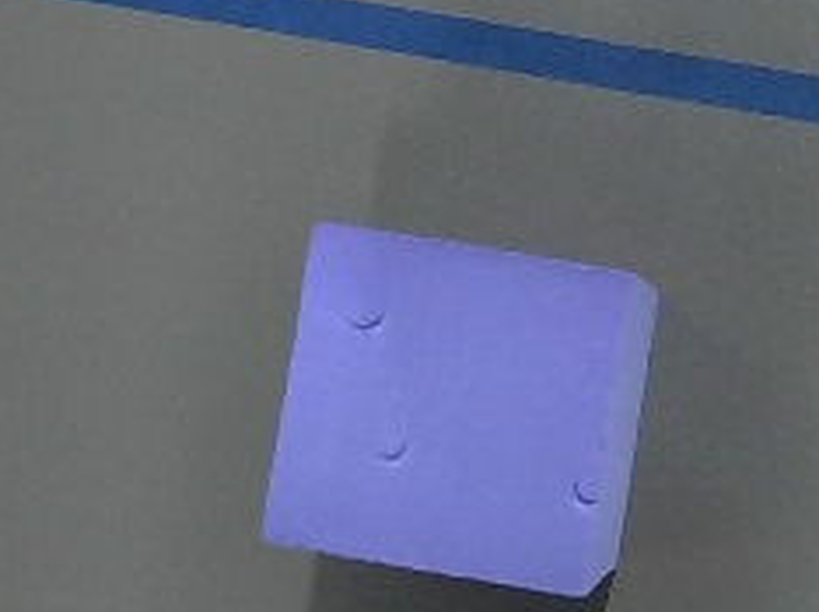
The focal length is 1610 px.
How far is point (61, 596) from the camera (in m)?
0.362
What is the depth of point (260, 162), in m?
0.360
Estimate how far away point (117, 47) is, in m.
0.363
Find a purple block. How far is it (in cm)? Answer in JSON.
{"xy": [463, 375], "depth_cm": 29.4}
